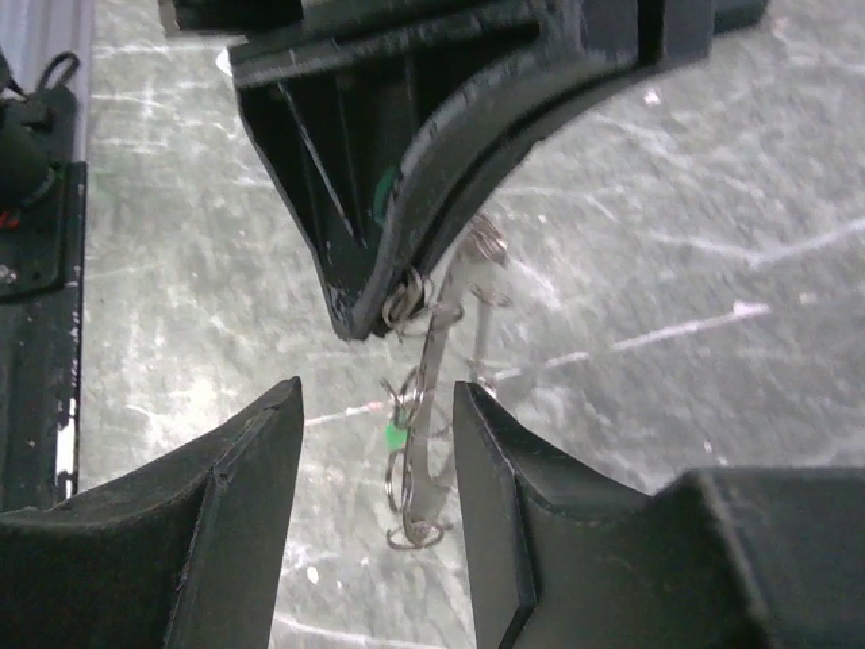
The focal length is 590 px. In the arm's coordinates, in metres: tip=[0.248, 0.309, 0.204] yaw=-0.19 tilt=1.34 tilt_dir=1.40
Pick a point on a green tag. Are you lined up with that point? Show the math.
Green tag: pixel (396, 433)
Going straight down, the gripper lands at: (428, 515)
Error right in the image ≈ -0.017 m
Error up in the image ≈ 0.047 m
Image right, in the arm's axes = (cos(yaw), sin(yaw)) = (cos(-0.19), sin(-0.19)) = (0.982, -0.189)
Image up, in the arm's axes = (-sin(yaw), cos(yaw)) = (0.189, 0.982)
Move = error right × image right + error up × image up = -0.017 × (0.982, -0.189) + 0.047 × (0.189, 0.982) = (-0.008, 0.049) m
Goal = tip + move = (0.248, 0.309) + (-0.008, 0.049) = (0.240, 0.358) m
Length of the move = √((-0.008)² + 0.049²) = 0.050 m
Lined up (within 0.02 m)? 0.050 ≥ 0.02, so no
